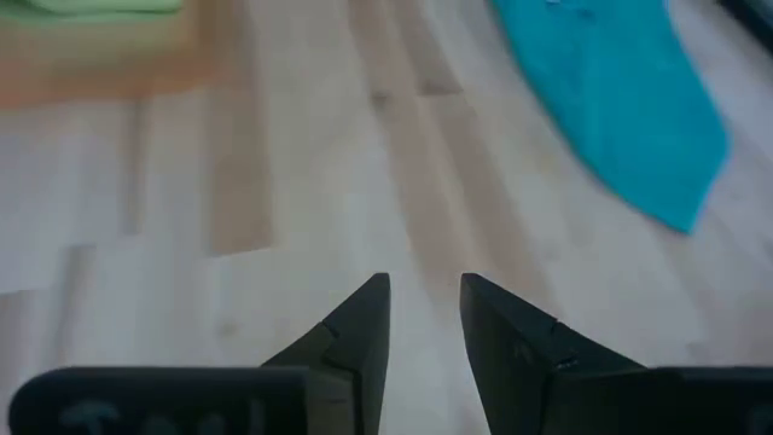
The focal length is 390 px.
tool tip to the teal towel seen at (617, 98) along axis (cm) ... 26
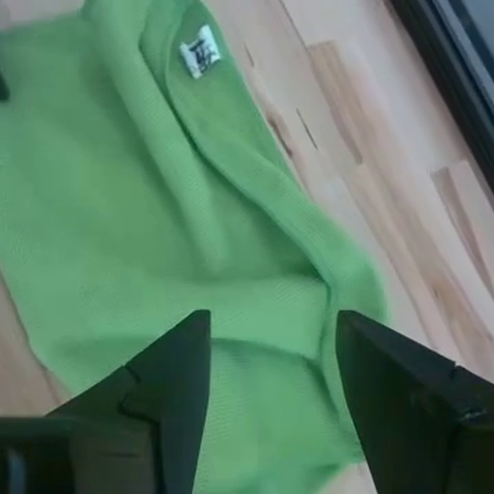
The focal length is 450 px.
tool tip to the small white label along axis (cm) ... 20
